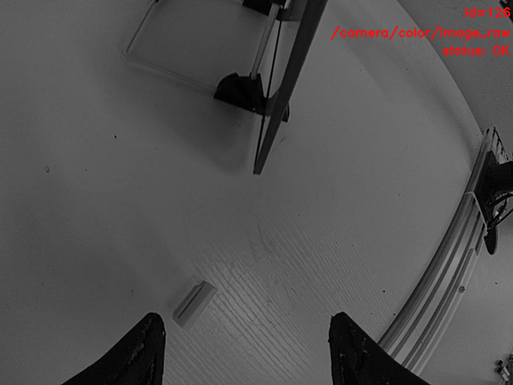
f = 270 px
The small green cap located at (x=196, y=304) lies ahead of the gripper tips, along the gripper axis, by 3 in.
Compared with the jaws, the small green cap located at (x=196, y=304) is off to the left.
